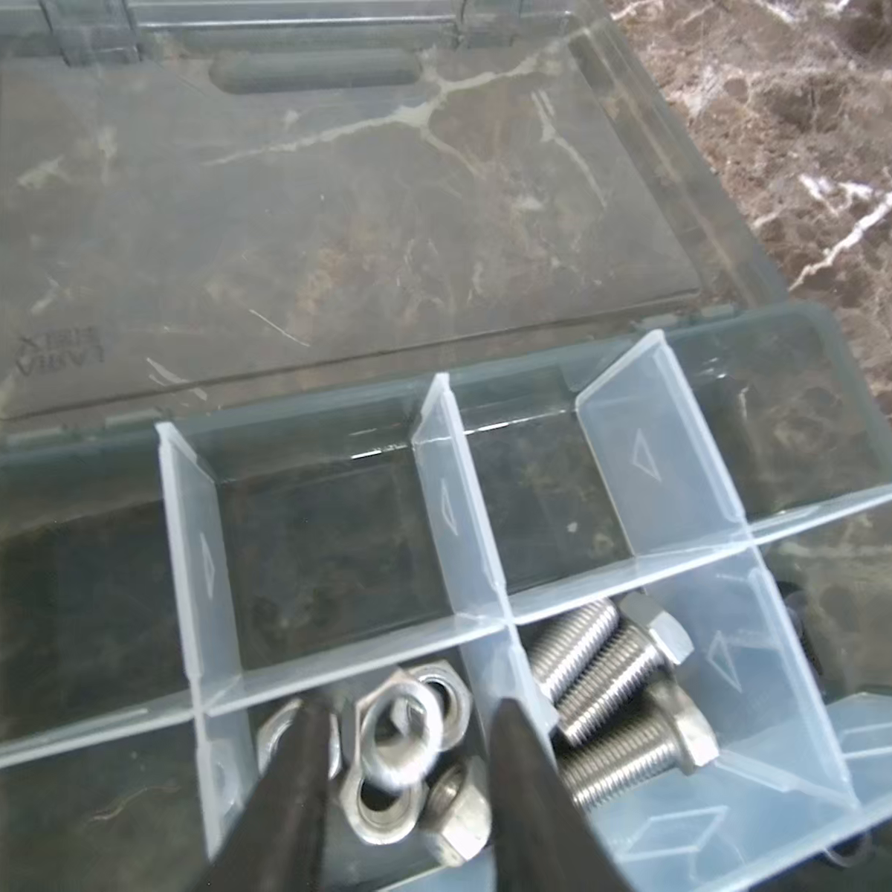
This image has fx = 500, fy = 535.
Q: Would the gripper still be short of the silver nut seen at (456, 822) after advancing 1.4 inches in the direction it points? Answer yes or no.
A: no
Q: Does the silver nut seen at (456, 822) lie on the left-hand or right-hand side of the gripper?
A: right
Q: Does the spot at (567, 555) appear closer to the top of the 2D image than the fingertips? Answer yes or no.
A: yes
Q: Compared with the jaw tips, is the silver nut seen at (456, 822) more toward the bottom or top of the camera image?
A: bottom
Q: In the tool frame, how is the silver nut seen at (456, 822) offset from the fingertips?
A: right by 0.5 inches / down by 2.4 inches / forward by 0.7 inches
